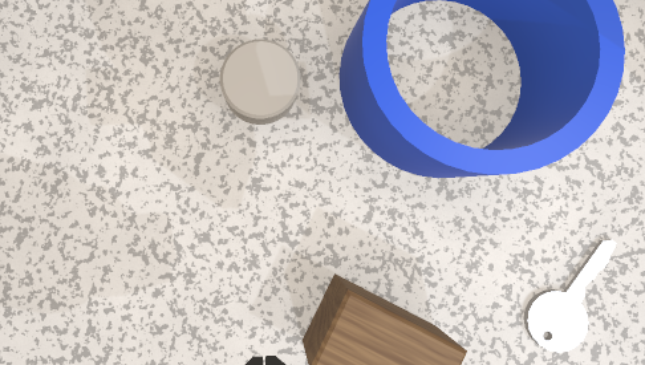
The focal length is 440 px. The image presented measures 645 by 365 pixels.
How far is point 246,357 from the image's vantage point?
19.9 centimetres

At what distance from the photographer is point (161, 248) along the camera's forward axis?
0.193 meters

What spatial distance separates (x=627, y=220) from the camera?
22.5 cm

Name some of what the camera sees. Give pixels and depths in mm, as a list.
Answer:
- cylinder (260, 81): 181 mm
- block (382, 352): 173 mm
- key (566, 305): 217 mm

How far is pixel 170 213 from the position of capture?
194 mm

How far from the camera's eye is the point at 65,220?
0.187m

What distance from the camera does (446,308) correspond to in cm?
21.2

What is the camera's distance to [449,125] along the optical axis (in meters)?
0.214
